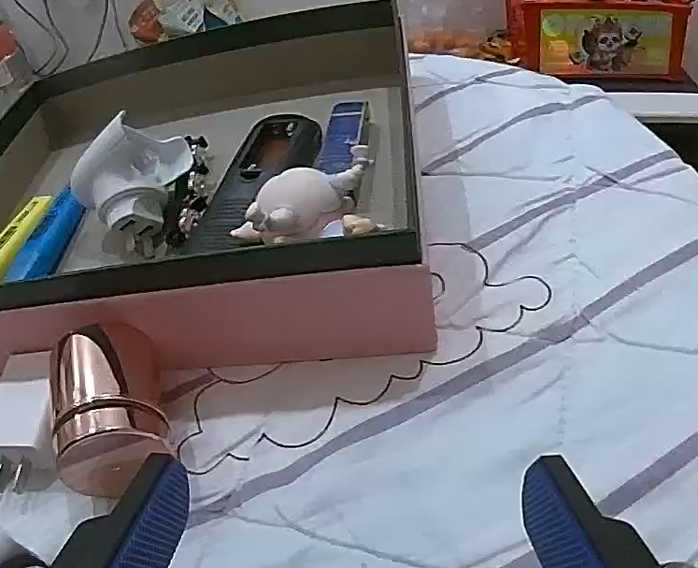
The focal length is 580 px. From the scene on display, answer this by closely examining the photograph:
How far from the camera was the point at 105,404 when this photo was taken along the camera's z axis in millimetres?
184

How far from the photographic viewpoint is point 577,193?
0.868ft

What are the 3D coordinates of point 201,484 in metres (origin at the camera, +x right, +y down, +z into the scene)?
(-0.054, 0.072, 0.196)

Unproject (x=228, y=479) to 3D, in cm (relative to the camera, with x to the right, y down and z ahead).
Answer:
(-4.3, 7.0, 19.5)

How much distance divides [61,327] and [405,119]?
16.9cm

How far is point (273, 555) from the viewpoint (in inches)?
6.75

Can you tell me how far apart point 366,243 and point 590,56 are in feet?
3.063

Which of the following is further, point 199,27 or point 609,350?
point 199,27

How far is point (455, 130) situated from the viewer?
31.7cm

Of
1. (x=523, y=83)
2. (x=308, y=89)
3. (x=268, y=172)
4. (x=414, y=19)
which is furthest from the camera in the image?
(x=414, y=19)

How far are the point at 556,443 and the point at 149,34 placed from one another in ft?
3.781

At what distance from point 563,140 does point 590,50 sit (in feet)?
2.515

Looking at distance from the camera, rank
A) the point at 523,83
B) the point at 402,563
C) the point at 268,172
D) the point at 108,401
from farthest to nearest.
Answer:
the point at 523,83
the point at 268,172
the point at 108,401
the point at 402,563

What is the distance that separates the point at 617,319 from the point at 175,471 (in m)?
0.175

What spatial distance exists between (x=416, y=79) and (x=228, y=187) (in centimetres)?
16.0

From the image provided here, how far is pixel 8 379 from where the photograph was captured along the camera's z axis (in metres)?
0.225

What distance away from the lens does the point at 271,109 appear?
373 mm

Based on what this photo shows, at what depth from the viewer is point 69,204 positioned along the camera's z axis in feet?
1.037

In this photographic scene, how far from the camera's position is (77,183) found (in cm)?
28.0

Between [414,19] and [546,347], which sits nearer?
[546,347]

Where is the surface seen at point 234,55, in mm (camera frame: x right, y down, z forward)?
(-78, -157, 369)

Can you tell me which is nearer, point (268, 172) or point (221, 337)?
point (221, 337)

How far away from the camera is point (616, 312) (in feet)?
0.697
